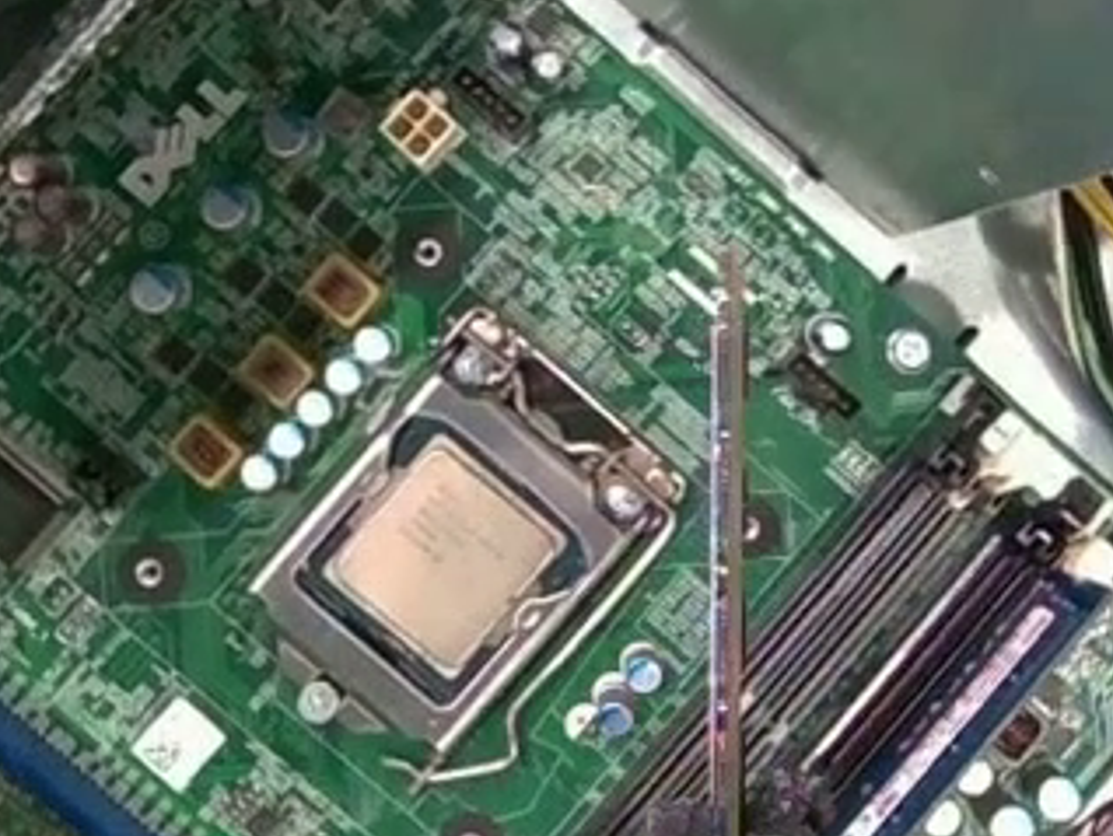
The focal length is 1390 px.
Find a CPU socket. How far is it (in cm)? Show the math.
Pixel: (502, 508)
Edge pixels: (350, 696), (591, 396)
Span in the image = √((591 − 350)² + (696 − 396)²) = 385 px
Actual span ≈ 6.7 cm
Depth = focal length × actual span / span in the image = 1390 × 6.7 / 385 = 24.2 cm
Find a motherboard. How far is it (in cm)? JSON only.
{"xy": [162, 617], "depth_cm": 24.6}
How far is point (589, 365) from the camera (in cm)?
25.0
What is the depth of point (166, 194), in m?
0.247
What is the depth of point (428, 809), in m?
0.247
